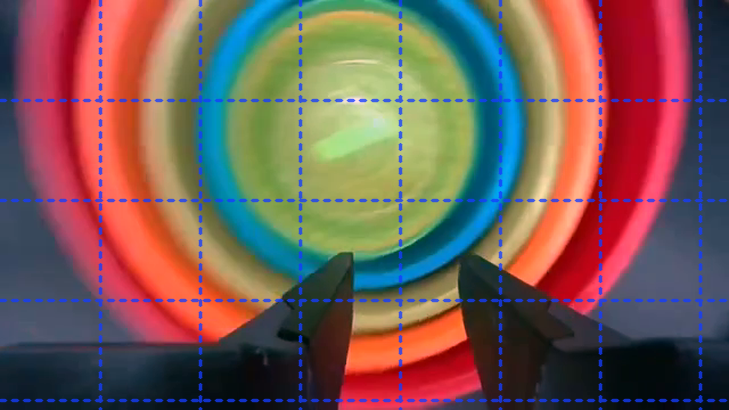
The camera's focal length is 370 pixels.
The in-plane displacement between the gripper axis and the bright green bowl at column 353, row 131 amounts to 1.7 centimetres left and 2.3 centimetres up.
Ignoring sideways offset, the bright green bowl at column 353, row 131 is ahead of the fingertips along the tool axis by 10.7 centimetres.
